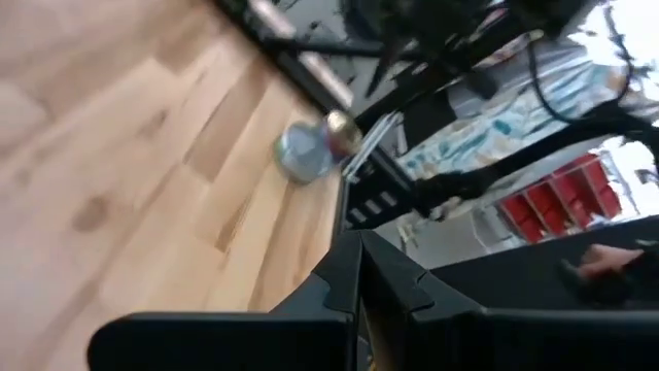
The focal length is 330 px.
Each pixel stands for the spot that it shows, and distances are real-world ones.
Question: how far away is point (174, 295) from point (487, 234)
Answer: 410 centimetres

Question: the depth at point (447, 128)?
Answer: 313 centimetres

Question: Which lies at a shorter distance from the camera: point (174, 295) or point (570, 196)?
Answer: point (174, 295)

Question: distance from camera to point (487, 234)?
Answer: 386 centimetres

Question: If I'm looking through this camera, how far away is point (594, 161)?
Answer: 320 centimetres

